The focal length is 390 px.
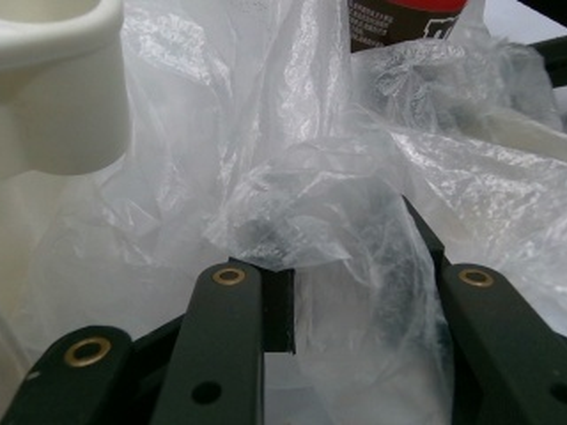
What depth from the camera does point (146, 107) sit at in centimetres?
16.2

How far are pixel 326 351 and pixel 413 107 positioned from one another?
11.5 centimetres

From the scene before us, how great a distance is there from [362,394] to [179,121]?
0.391ft

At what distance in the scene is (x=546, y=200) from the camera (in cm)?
13.8

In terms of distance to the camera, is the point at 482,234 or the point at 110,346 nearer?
the point at 110,346

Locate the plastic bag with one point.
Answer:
(332, 177)

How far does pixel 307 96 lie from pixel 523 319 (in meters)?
0.093

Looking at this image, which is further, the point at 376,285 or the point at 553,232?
the point at 553,232

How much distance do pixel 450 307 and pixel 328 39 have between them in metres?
0.103

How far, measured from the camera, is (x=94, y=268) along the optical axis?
101mm

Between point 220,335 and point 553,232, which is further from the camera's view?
point 553,232

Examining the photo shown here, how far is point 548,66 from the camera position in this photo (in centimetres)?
19.3

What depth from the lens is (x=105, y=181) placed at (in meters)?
0.127

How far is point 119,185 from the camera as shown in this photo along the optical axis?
129mm

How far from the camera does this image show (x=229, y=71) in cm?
15.9

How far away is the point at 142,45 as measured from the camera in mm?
172

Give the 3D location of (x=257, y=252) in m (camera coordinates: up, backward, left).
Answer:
(-0.009, -0.088, 0.006)

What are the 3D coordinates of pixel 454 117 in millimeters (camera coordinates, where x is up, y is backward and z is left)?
(41, -163, -73)
